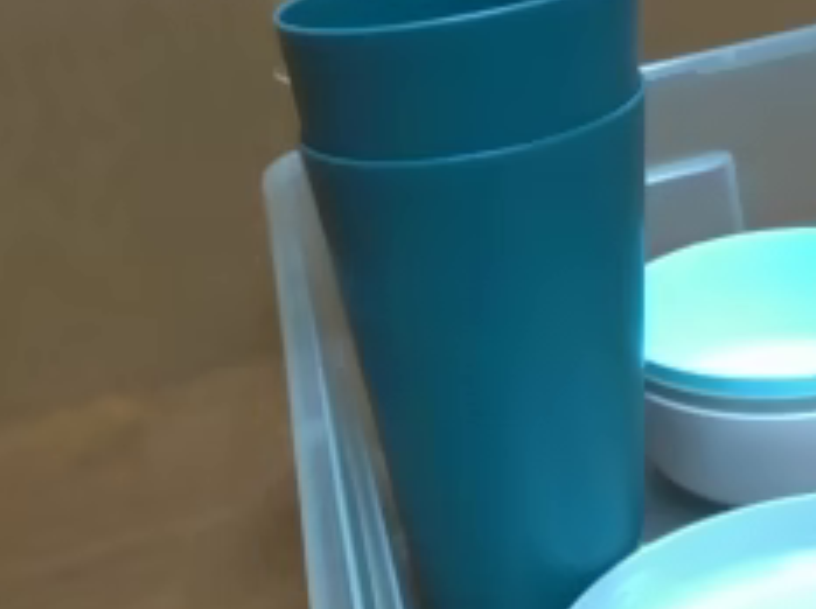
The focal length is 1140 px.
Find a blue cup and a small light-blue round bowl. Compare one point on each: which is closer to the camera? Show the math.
Blue cup: pixel (460, 54), depth ≈ 24.3 cm
Small light-blue round bowl: pixel (796, 313), depth ≈ 43.6 cm
Compare the depths: 24.3 < 43.6
Closer to the camera: blue cup
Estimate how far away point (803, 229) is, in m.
0.440
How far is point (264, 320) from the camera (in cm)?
61.8
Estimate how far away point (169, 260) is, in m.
0.594
